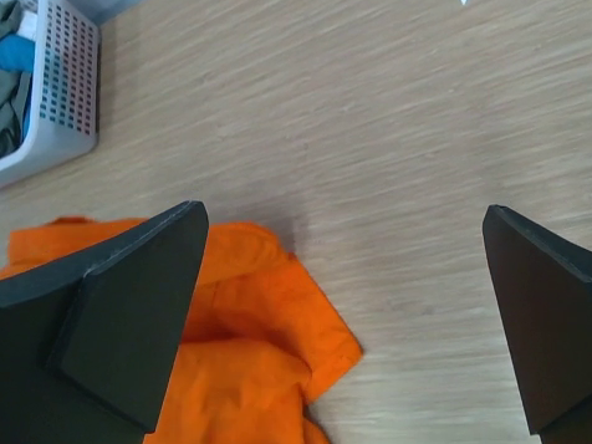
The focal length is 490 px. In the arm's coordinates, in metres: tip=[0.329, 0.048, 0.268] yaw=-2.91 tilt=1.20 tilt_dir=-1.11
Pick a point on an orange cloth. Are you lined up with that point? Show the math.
Orange cloth: at (266, 345)
Where the gripper would land, going straight down: (521, 253)
Gap right in the picture ≈ -0.202 m
Gap up in the picture ≈ -0.072 m
Picture right, in the arm's axes = (cos(yaw), sin(yaw)) = (cos(-2.91), sin(-2.91)) = (-0.973, -0.230)
Picture up, in the arm's axes = (-sin(yaw), cos(yaw)) = (0.230, -0.973)
Move = gap right × picture right + gap up × picture up = -0.202 × (-0.973, -0.230) + (-0.072) × (0.230, -0.973) = (0.180, 0.117) m
Target = tip + move = (0.329, 0.048) + (0.180, 0.117) = (0.509, 0.165) m
Distance to move = √(0.180² + 0.117²) = 0.215 m
Lined up (within 0.02 m)? 0.215 ≥ 0.02, so no
